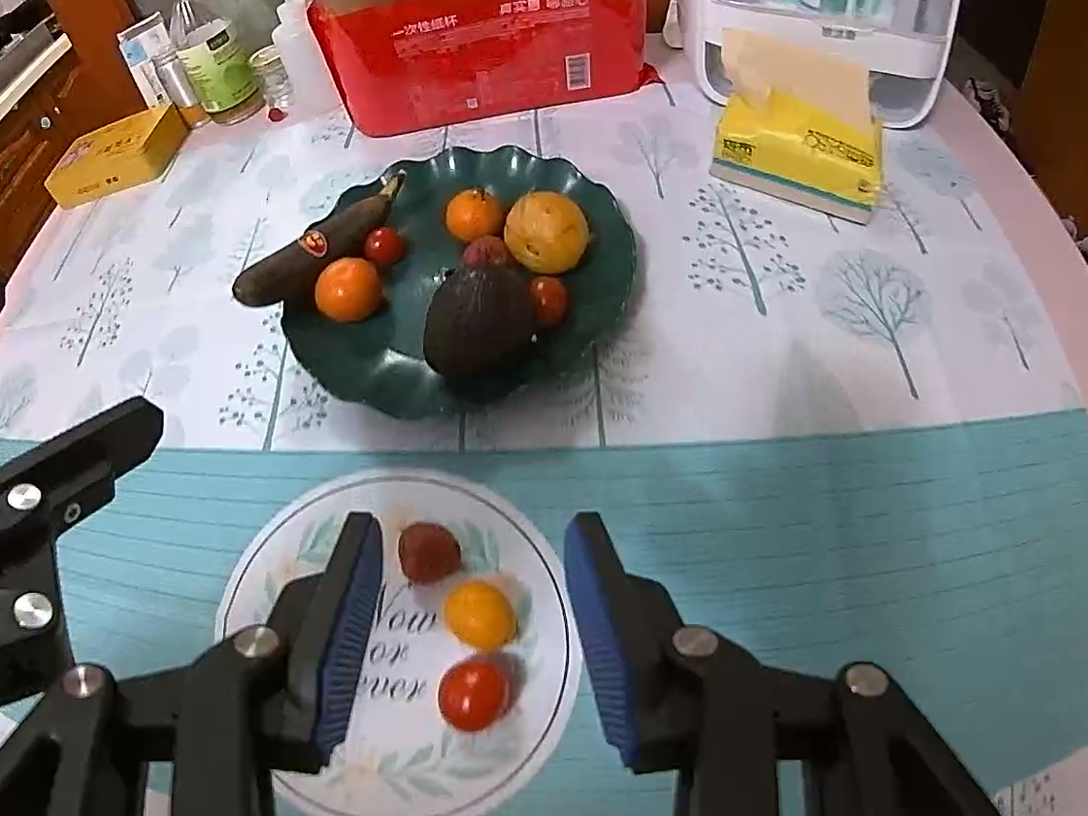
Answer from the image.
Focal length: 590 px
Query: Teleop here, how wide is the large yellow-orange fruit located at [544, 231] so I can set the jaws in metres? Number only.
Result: 0.056
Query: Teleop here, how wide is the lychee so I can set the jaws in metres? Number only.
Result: 0.031
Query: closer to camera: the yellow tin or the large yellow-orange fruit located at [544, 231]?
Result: large yellow-orange fruit
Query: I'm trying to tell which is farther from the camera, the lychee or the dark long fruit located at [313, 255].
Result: dark long fruit
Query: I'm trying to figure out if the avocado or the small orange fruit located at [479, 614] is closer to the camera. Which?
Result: small orange fruit
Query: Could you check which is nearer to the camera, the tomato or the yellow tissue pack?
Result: tomato
